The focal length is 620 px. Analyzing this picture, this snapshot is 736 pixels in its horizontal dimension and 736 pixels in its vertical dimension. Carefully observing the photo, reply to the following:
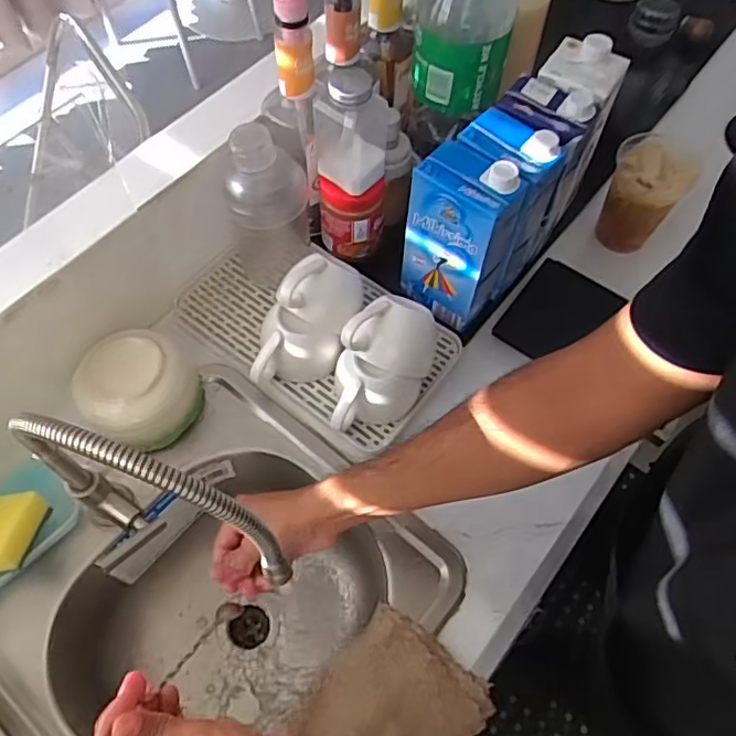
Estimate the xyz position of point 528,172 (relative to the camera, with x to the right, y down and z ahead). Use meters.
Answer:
(0.147, -0.179, 0.572)

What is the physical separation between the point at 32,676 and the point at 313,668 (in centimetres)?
27.4

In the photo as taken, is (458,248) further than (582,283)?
No

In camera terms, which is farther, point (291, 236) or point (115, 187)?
point (291, 236)

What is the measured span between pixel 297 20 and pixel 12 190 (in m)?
1.049

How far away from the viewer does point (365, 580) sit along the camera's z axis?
27.71 inches

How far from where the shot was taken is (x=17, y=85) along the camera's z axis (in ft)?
5.942

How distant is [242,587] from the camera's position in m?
0.551

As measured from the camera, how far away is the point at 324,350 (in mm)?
659

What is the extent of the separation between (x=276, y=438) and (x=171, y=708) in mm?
305

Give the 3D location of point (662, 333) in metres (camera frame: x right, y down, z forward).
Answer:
(0.173, -0.020, 0.366)

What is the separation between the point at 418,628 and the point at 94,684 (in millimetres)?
349

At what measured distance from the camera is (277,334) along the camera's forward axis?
0.642 meters

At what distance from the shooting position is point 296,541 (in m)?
0.545

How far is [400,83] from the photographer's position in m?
0.729

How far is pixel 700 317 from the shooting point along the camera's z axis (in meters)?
0.340

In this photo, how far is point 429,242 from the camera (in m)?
0.638

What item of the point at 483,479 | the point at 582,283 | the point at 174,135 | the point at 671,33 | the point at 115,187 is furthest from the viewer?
the point at 671,33

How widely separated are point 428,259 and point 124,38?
1.862 meters

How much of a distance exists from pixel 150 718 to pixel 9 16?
2.009 m

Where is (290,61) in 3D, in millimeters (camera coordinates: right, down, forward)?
(-72, -288, 585)

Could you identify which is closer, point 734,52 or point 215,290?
point 215,290

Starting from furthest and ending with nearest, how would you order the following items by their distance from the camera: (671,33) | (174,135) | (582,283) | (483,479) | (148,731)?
(671,33)
(582,283)
(174,135)
(483,479)
(148,731)
